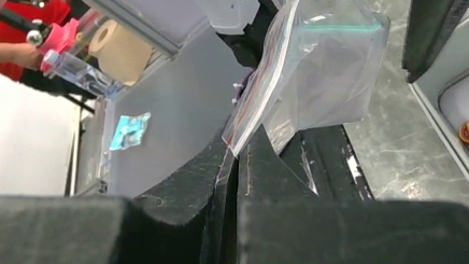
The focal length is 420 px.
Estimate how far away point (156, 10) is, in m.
0.91
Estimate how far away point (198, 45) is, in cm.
92.4
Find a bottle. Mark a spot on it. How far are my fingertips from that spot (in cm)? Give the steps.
Where the fingertips would meet: at (244, 122), depth ≈ 14.9 cm
Bottle: at (66, 66), depth ≈ 103.6 cm
Forward = object depth - fingertip depth = 103.6 - 14.9 = 88.7 cm
Right of the fingertips ≈ -47.1 cm
Down from the fingertips ≈ -2.8 cm
Straight-line distance = √(forward² + right² + down²) = √(88.7² + (-47.1)² + (-2.8)²) = 100.5 cm
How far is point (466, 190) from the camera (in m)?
0.42
